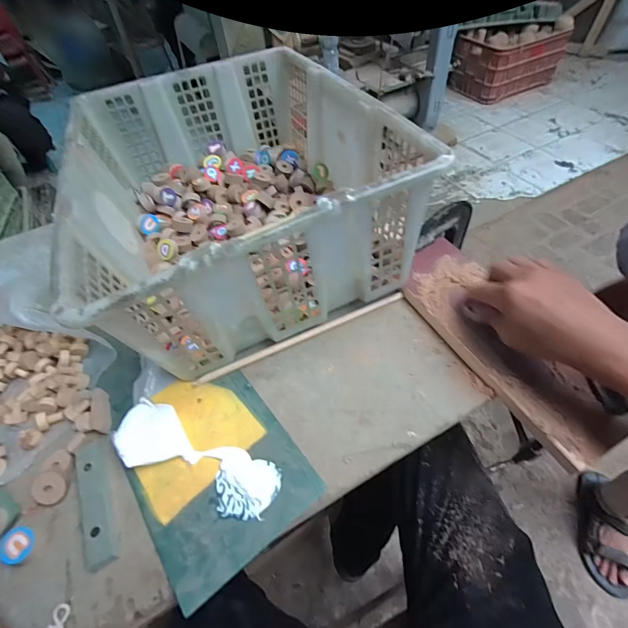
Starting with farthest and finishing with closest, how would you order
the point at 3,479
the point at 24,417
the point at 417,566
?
the point at 417,566
the point at 24,417
the point at 3,479

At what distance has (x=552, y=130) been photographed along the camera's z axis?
7.105 ft

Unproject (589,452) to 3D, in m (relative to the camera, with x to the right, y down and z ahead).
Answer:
(0.241, 0.122, 0.306)

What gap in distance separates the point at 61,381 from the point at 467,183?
77.67 inches

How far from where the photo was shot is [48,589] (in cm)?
29.7

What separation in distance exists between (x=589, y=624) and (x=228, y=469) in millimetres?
1032

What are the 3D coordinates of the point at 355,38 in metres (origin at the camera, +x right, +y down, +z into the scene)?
(0.245, -1.613, 2.046)

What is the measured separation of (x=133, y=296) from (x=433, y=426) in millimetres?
298

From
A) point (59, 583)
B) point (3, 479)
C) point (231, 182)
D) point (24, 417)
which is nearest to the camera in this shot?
point (59, 583)

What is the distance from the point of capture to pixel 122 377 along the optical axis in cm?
40.3

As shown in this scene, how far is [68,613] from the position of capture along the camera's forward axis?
28.4 cm

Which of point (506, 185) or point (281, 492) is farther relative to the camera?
point (506, 185)

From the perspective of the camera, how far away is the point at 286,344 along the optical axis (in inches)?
16.26

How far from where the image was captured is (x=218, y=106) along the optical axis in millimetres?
606

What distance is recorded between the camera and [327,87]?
1.568ft

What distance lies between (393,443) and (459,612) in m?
0.220

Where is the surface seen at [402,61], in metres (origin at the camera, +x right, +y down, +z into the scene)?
(0.483, -1.381, 1.908)

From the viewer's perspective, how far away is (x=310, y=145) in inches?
22.53

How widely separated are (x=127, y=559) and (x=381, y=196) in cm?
38.1

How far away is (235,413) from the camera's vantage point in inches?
14.66

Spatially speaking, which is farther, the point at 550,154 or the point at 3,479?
the point at 550,154

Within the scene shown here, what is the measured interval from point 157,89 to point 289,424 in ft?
1.816

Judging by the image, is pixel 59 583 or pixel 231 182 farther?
pixel 231 182
